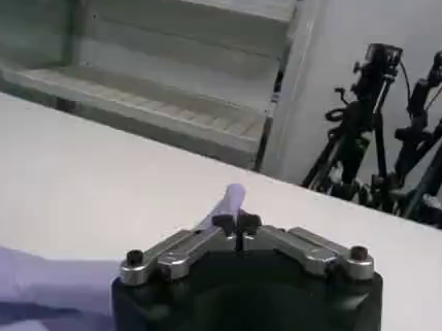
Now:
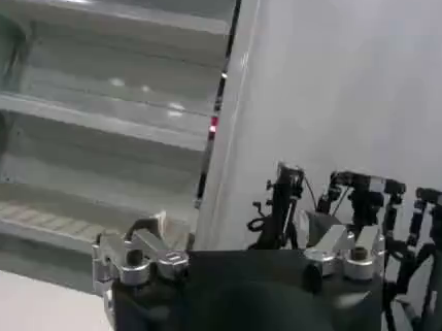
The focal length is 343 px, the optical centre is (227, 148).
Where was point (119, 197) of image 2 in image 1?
[193, 84]
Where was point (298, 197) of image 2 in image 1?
[393, 77]
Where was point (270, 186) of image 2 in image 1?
[358, 69]
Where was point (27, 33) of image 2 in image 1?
out of view
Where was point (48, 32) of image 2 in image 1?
out of view
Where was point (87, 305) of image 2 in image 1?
[171, 154]
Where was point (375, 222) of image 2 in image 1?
out of view
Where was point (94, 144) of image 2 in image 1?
[168, 28]
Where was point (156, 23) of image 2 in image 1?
out of view
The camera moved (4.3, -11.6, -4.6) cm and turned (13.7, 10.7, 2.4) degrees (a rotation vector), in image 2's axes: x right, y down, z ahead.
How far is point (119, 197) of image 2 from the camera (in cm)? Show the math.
Match in image 1: (193, 84)
Lens distortion: small
With the camera's turn undone = (193, 84) rotated by (-13.7, -10.7, -2.4) degrees = (126, 169)
Parallax in y = 169 - 197 = -28 px
Pixels from centre = 169 - 148 = 21 px
Depth = (focal length * move down - pixels from centre * move ahead) / parallax = (343 * (-11.6) - 21 * (-4.6)) / (-28) = (-3978.8 - (-96.6)) / (-28) = -3882.2 / (-28) = 138.7 cm
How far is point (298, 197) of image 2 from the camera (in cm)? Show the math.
Match in image 1: (393, 77)
Lens distortion: small
With the camera's turn undone = (393, 77) rotated by (-13.7, -10.7, -2.4) degrees = (316, 157)
Parallax in y = 157 - 197 = -40 px
Pixels from centre = 157 - 148 = 9 px
Depth = (focal length * move down - pixels from centre * move ahead) / parallax = (343 * (-11.6) - 9 * (-4.6)) / (-40) = (-3978.8 - (-41.4)) / (-40) = -3937.4 / (-40) = 98.4 cm
